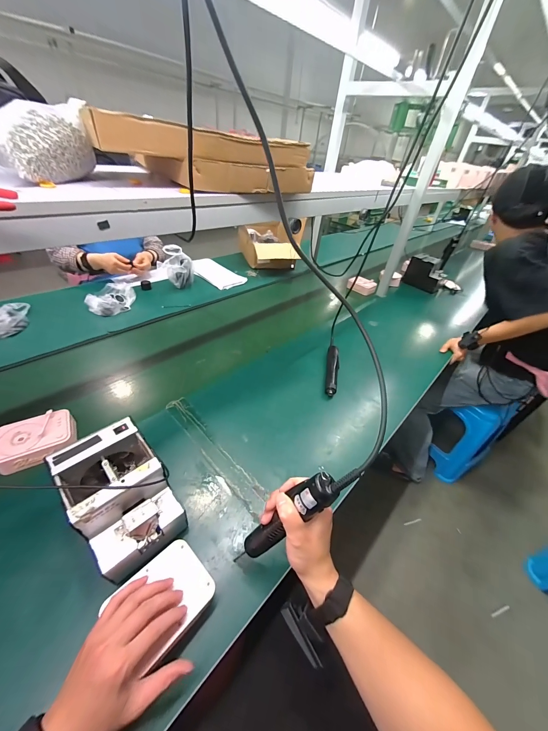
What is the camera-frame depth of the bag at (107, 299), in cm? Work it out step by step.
Edges: (87, 308), (134, 291)
Actual size across the view ≈ 19.5 cm
Size in pixels = √((134 - 87)² + (308 - 291)²) = 50 px
Focal length ≈ 270 px
Depth = focal length × actual size / size in pixels = 270 × 19.5 / 50 = 105.3 cm
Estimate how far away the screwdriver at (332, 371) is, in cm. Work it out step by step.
Edges: (333, 345), (330, 397)
Actual size across the view ≈ 16.5 cm
Size in pixels = √((333 - 330)² + (397 - 345)²) = 52 px
Depth = focal length × actual size / size in pixels = 270 × 16.5 / 52 = 85.7 cm
